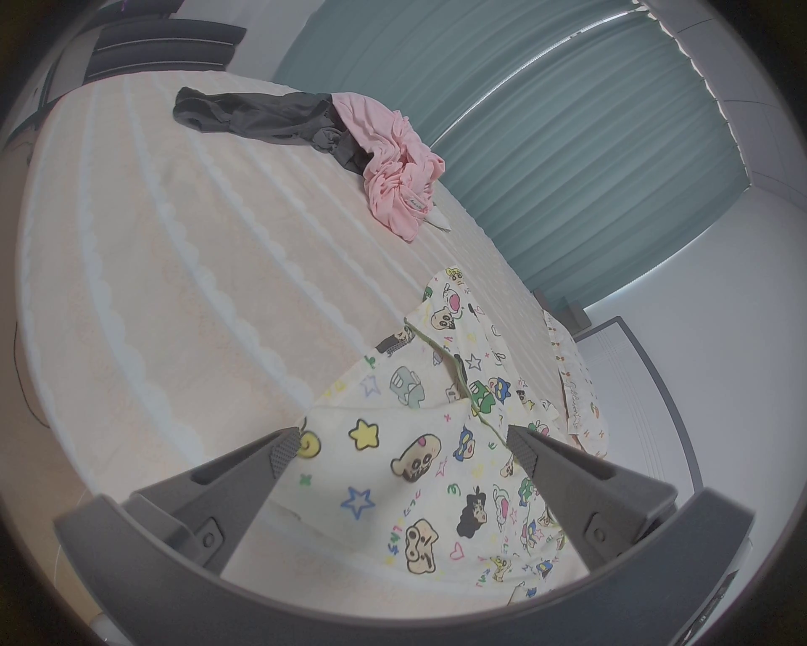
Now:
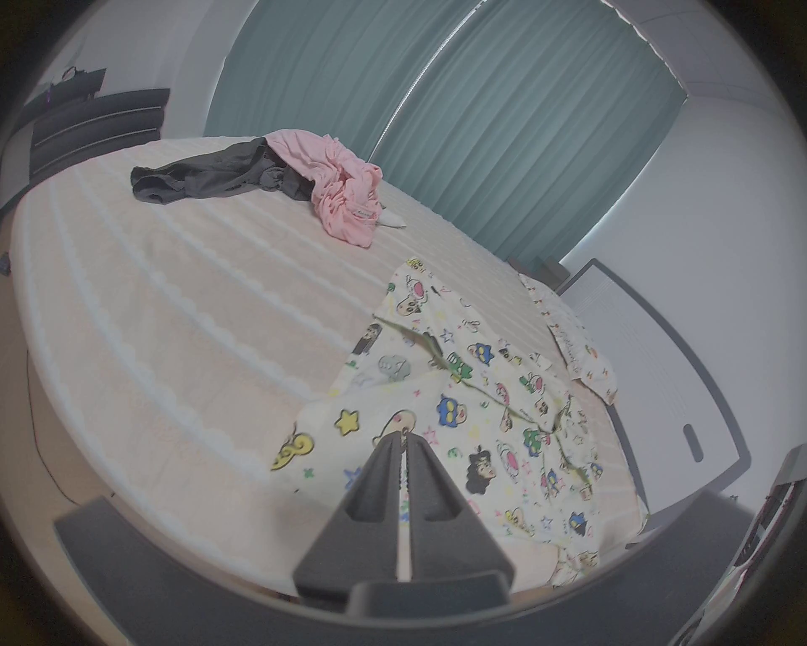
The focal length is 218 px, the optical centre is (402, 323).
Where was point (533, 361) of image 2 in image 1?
[544, 409]
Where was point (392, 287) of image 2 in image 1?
[429, 292]
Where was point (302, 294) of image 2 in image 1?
[330, 275]
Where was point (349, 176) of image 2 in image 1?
[411, 159]
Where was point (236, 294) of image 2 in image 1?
[252, 254]
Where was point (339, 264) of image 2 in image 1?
[377, 252]
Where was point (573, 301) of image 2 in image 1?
[587, 352]
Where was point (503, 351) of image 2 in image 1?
[520, 392]
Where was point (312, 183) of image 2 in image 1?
[369, 156]
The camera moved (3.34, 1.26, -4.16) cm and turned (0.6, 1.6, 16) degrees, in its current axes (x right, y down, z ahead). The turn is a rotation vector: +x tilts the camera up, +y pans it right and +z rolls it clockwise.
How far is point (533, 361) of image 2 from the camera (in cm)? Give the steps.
Same point in image 1: (544, 409)
Lens distortion: too large to triangulate
Estimated depth ~ 43.0 cm
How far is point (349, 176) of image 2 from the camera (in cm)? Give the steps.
Same point in image 1: (411, 159)
Lens distortion: too large to triangulate
Estimated depth ~ 39.8 cm
